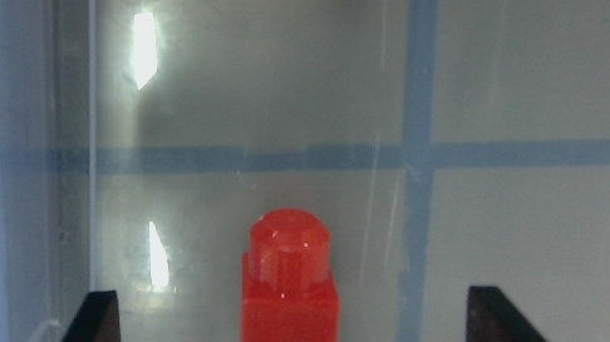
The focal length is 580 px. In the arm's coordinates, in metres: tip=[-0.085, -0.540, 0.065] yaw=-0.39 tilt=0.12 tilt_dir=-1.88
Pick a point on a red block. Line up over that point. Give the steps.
Red block: at (290, 305)
Going straight down, the gripper lands at: (278, 230)
Offset right in the image ≈ 0.003 m
Offset up in the image ≈ -0.021 m
Image right, in the arm's axes = (cos(yaw), sin(yaw)) = (cos(-0.39), sin(-0.39)) = (0.925, -0.380)
Image up, in the arm's axes = (-sin(yaw), cos(yaw)) = (0.380, 0.925)
Move = offset right × image right + offset up × image up = 0.003 × (0.925, -0.380) + (-0.021) × (0.380, 0.925) = (-0.005, -0.021) m
Goal = tip + move = (-0.085, -0.540) + (-0.005, -0.021) = (-0.090, -0.561) m
Distance to move = √((-0.005)² + (-0.021)²) = 0.022 m
Lined up before the move (within 0.02 m)? 0.022 ≥ 0.02, so no
